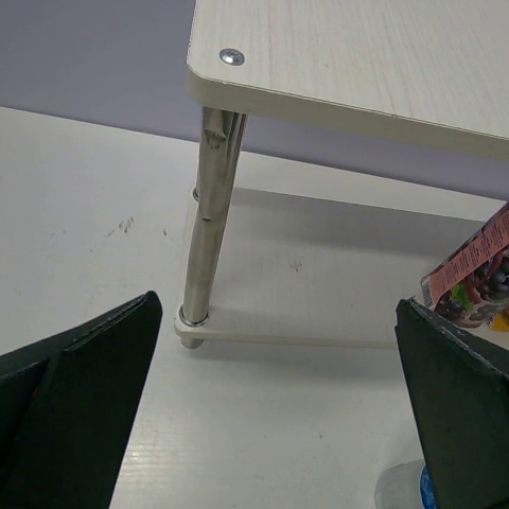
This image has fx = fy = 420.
**Estimate how much forward motion is left before the fingertips draw even with the metal leg at pixel 223,126. I need it in cm. Number only.**
10.9

**Identify whether the metal leg at pixel 223,126 is left or right of the gripper in the image.**
left

